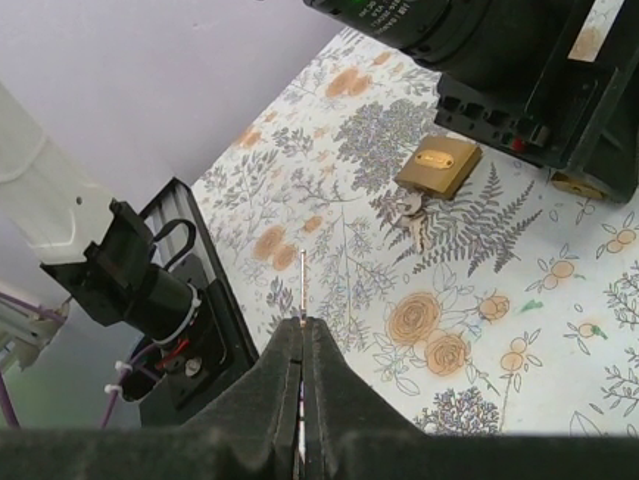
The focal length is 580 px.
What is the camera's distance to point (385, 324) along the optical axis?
39.3 centimetres

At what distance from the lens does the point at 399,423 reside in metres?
0.081

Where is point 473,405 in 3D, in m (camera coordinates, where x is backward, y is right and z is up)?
(-0.313, 0.084, -0.090)

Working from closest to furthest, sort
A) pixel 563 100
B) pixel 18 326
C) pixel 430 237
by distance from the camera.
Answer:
1. pixel 563 100
2. pixel 430 237
3. pixel 18 326

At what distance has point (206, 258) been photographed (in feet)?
2.044

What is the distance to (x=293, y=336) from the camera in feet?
0.417

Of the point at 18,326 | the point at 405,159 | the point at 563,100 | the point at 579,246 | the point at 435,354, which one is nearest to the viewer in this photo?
the point at 563,100

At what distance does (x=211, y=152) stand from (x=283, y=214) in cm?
29.4

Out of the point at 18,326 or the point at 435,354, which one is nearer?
the point at 435,354

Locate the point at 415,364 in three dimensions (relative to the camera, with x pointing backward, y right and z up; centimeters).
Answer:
(-35.5, 5.9, -7.7)

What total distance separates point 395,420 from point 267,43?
760mm

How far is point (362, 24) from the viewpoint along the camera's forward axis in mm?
250

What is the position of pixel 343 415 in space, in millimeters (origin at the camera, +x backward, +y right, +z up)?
(-83, 4, -26)

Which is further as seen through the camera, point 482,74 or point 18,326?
point 18,326

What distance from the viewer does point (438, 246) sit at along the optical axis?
40.3 cm

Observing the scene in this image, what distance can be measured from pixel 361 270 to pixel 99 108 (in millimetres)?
479

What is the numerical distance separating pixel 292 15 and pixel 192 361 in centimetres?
49.0

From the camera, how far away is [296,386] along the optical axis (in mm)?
96

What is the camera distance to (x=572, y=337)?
0.300 metres

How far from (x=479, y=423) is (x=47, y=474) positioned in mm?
303

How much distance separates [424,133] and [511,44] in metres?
0.230

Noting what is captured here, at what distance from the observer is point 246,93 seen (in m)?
0.802

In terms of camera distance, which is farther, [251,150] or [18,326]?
[18,326]
